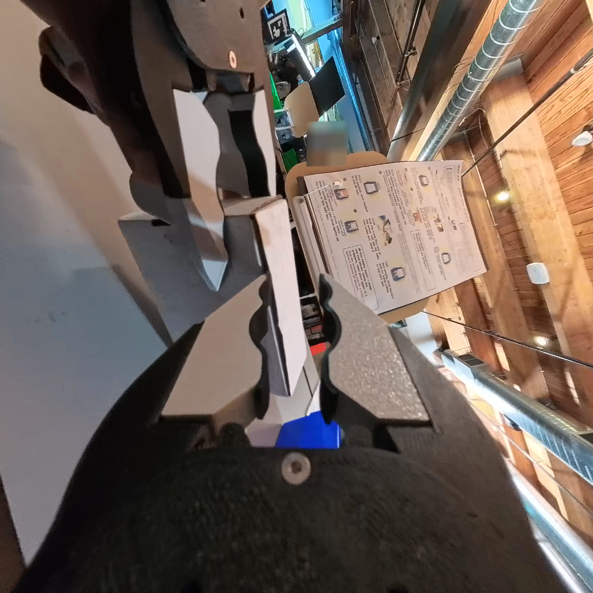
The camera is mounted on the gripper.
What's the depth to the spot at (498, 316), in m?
4.048 metres

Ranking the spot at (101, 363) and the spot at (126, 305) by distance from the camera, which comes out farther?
the spot at (126, 305)

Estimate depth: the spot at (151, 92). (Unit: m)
0.091 metres

